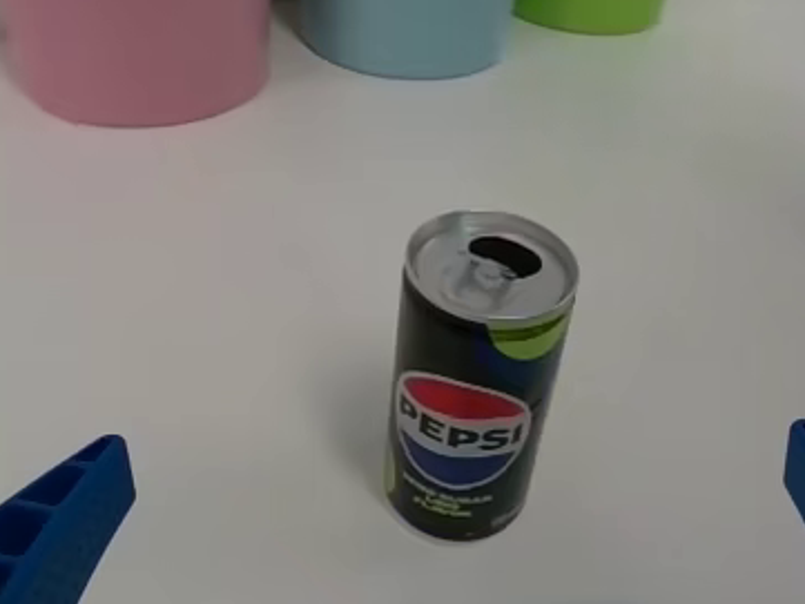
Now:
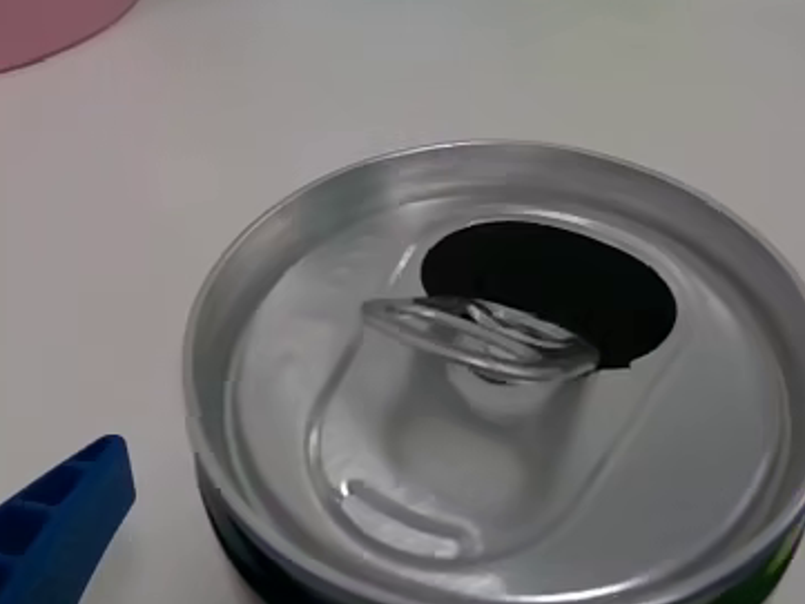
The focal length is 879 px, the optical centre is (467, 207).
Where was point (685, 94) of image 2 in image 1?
[611, 186]
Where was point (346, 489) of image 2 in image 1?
[446, 295]
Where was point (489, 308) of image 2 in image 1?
[488, 260]
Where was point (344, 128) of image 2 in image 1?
[402, 184]
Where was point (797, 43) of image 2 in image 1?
[689, 160]
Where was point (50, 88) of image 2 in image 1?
[220, 138]
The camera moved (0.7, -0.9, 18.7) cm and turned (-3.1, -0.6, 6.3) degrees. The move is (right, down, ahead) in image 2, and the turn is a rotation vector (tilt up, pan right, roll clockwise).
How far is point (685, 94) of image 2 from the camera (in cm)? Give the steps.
Match in image 1: (611, 186)
Lens distortion: small
Without the rotation = (611, 186) rotated by (3.1, 0.6, -6.3) degrees = (615, 122)
Disparity in x = 615 - 685 = -70 px
Pixels from centre = 615 - 467 = 148 px
Depth = (focal length * move right - pixels from centre * move ahead) / disparity = (879 * 0.7 - 148 * 18.7) / (-70) = (615.3 - 2767.6) / (-70) = -2152.3 / (-70) = 30.7 cm
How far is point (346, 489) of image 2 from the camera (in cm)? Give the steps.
Match in image 1: (446, 295)
Lens distortion: small
Without the rotation = (446, 295) rotated by (3.1, 0.6, -6.3) degrees = (462, 249)
Disparity in y = 249 - 489 = -240 px
Pixels from centre = 249 - 207 = 42 px
Depth = (focal length * move down - pixels from centre * move ahead) / disparity = (879 * (-0.9) - 42 * 18.7) / (-240) = (-791.1 - 785.4) / (-240) = -1576.5 / (-240) = 6.6 cm
